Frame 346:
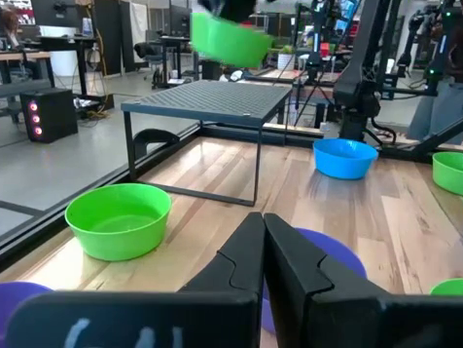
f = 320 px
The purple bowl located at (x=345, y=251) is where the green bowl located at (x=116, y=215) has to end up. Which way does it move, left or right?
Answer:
right
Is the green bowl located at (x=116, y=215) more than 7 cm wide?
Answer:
Yes.
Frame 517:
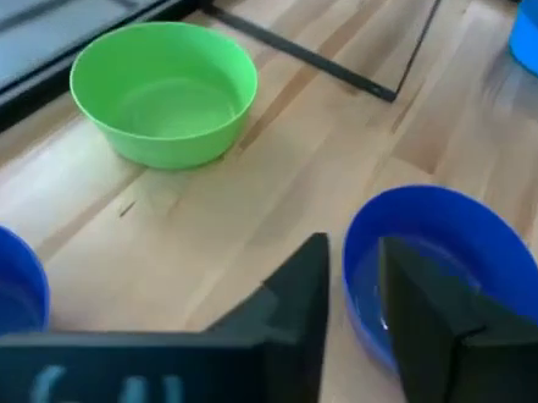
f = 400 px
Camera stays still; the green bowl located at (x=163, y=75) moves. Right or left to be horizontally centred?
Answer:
right
